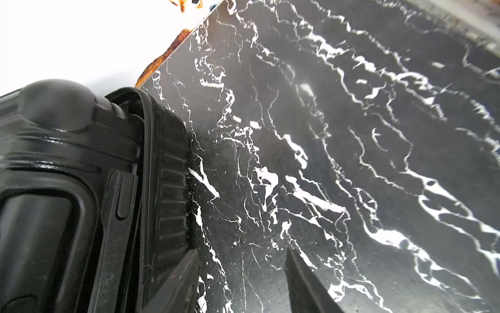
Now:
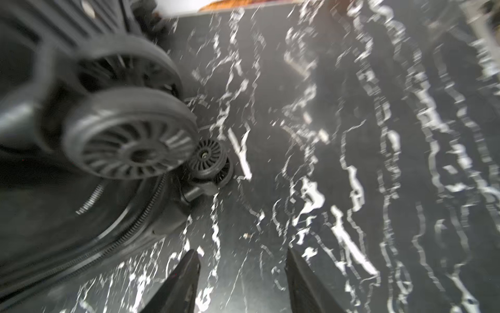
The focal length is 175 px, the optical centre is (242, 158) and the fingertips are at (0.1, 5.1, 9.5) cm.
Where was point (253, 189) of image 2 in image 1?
[224, 202]
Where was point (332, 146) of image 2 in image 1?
[264, 128]
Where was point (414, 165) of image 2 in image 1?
[332, 98]
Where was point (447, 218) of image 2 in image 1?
[379, 123]
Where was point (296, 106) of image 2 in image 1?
[225, 115]
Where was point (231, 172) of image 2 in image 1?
[202, 201]
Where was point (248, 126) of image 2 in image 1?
[199, 156]
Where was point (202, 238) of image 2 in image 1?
[206, 265]
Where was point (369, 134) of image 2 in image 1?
[286, 98]
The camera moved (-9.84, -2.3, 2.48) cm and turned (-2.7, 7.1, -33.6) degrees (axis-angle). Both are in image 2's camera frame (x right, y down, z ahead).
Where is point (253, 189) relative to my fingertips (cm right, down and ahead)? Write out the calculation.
In image 1: (224, 202)
Lens distortion: small
Without the rotation = (224, 202) rotated by (2.7, -7.1, 33.6) degrees = (184, 171)
Parallax in x = 184 - 253 = -69 px
Pixels from centre = 184 - 242 = -58 px
Depth = (focal length × move right - pixels from centre × move ahead) / parallax = (175 × (-9.84) - (-58) × 2.48) / (-69) = (-1722 - (-143.84)) / (-69) = -1578.16 / (-69) = 22.9 cm
Right of the camera ≈ 1.3 cm
Down from the camera ≈ 3.7 cm
Offset = (right, down, depth) - fingertips = (1.3, 3.7, 22.9) - (0.1, 5.1, 9.5) = (1.2, -1.4, 13.4) cm
Between the fingers? no
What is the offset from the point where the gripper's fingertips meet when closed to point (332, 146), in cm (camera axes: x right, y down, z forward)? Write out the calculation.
In image 1: (264, 128)
Lens distortion: small
Without the rotation = (264, 128) rotated by (2.7, -7.1, 33.6) degrees = (259, 131)
Parallax in x = 259 - 332 = -73 px
Pixels from centre = 259 - 242 = 17 px
Depth = (focal length × move right - pixels from centre × move ahead) / parallax = (175 × (-9.84) - 17 × 2.48) / (-73) = (-1722 - 42.16) / (-73) = -1764.16 / (-73) = 24.2 cm
Right of the camera ≈ 12.4 cm
Down from the camera ≈ -1.5 cm
Offset = (right, down, depth) - fingertips = (12.4, -1.5, 24.2) - (0.1, 5.1, 9.5) = (12.3, -6.6, 14.7) cm
Between the fingers? no
